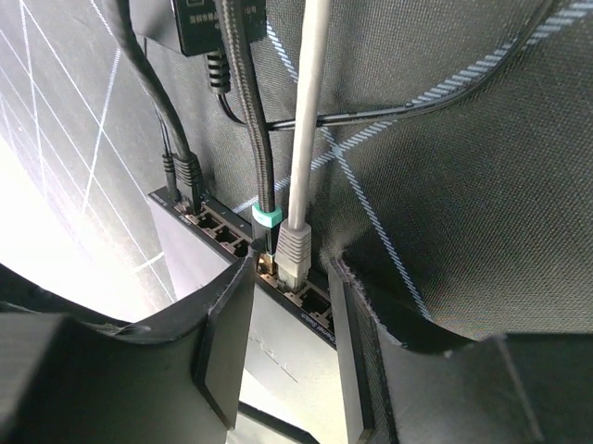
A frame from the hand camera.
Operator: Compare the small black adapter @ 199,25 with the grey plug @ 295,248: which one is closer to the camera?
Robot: The small black adapter.
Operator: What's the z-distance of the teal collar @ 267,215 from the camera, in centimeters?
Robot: About 14.1 centimeters.
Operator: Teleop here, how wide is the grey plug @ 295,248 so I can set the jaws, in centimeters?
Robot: About 1.4 centimeters.
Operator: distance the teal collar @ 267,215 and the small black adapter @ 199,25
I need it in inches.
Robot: About 2.7 inches.
